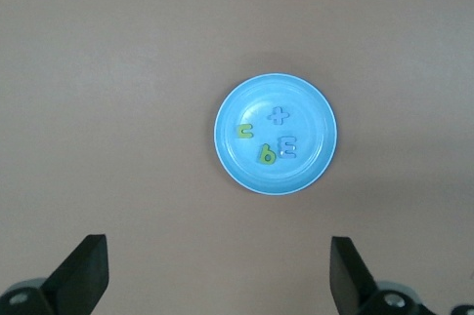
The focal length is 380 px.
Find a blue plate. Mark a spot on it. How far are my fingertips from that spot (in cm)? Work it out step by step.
Where the fingertips would meet: at (218, 258), depth ~ 16.4 cm
Blue plate: at (318, 160), depth ~ 62.7 cm
Ahead = object depth - fingertip depth = 62.7 - 16.4 = 46.3 cm
Right of the fingertips ~ 13.5 cm
Down from the fingertips ~ 1.2 cm
Distance = sqrt(ahead**2 + right**2 + down**2) = sqrt(46.3**2 + 13.5**2 + 1.2**2) = 48.2 cm
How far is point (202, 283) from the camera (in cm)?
65.3
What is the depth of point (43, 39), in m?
0.644
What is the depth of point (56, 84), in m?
0.646
